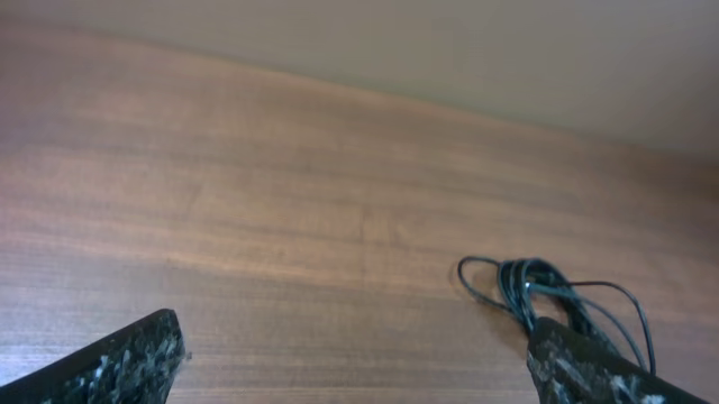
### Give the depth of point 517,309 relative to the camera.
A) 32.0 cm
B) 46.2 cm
A) 32.0 cm

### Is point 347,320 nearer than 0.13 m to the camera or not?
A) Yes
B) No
B) No

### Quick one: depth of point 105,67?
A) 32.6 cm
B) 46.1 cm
B) 46.1 cm

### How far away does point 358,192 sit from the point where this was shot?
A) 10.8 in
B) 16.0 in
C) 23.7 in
B) 16.0 in

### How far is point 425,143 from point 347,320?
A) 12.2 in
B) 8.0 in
A) 12.2 in

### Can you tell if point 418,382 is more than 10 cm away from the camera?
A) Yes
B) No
A) Yes

